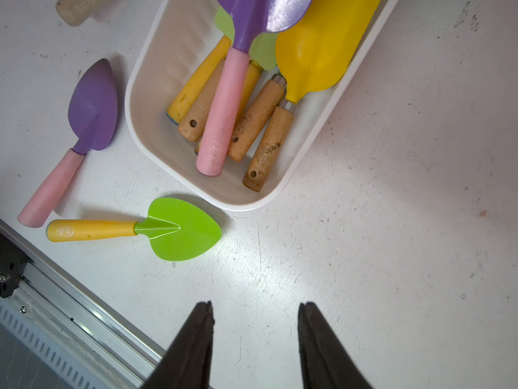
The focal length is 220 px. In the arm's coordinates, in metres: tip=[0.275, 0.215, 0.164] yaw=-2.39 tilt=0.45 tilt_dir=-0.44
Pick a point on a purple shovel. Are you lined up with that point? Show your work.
Purple shovel: pixel (94, 100)
Going straight down, the gripper lands at: (285, 230)
Offset right in the image ≈ -0.233 m
Offset up in the image ≈ 0.139 m
Image right, in the arm's axes = (cos(yaw), sin(yaw)) = (cos(-2.39), sin(-2.39)) = (-0.731, -0.683)
Image up, in the arm's axes = (-sin(yaw), cos(yaw)) = (0.683, -0.731)
Move = offset right × image right + offset up × image up = -0.233 × (-0.731, -0.683) + 0.139 × (0.683, -0.731) = (0.265, 0.058) m
Target = tip + move = (0.275, 0.215) + (0.265, 0.058) = (0.540, 0.273) m
Length of the move = √(0.265² + 0.058²) = 0.271 m
Lined up (within 0.02 m)? 0.271 ≥ 0.02, so no
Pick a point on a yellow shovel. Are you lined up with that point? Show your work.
Yellow shovel: pixel (316, 47)
Going straight down, the gripper lands at: (285, 230)
Offset right in the image ≈ 0.027 m
Offset up in the image ≈ 0.166 m
Image right, in the arm's axes = (cos(yaw), sin(yaw)) = (cos(-2.39), sin(-2.39)) = (-0.731, -0.683)
Image up, in the arm's axes = (-sin(yaw), cos(yaw)) = (0.683, -0.731)
Move = offset right × image right + offset up × image up = 0.027 × (-0.731, -0.683) + 0.166 × (0.683, -0.731) = (0.094, -0.140) m
Target = tip + move = (0.275, 0.215) + (0.094, -0.140) = (0.369, 0.075) m
Length of the move = √(0.094² + (-0.140)²) = 0.169 m
Lined up (within 0.02 m)? 0.169 ≥ 0.02, so no
